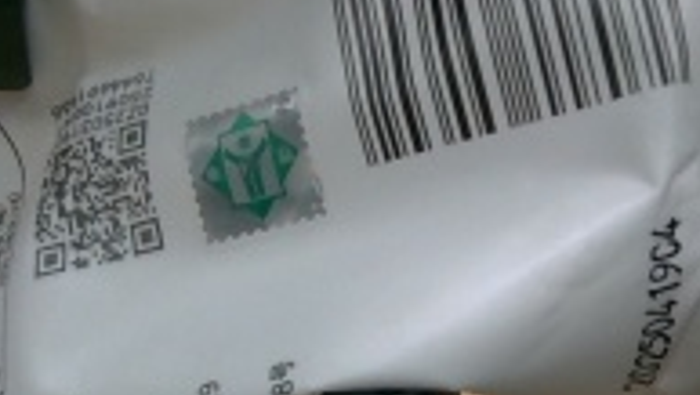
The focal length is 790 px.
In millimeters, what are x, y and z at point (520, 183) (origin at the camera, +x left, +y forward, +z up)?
(-16, 72, 1)

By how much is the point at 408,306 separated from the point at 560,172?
0.062 ft

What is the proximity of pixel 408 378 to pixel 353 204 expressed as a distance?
0.057 feet

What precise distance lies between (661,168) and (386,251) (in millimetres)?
27

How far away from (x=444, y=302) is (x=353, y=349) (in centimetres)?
1.0

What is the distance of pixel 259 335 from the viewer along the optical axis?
0.078 metres

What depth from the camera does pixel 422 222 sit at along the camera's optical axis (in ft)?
0.248

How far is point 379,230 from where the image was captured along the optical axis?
0.077 metres

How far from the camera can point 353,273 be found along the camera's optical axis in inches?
3.02

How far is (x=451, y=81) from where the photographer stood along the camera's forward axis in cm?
7.4

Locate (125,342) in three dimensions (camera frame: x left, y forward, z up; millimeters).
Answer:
(22, 82, -14)

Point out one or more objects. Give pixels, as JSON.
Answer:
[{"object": "pouch", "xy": [429, 183]}]

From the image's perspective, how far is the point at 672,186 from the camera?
68mm

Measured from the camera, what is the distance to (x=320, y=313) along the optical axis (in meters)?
0.077

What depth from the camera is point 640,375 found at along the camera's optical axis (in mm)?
73
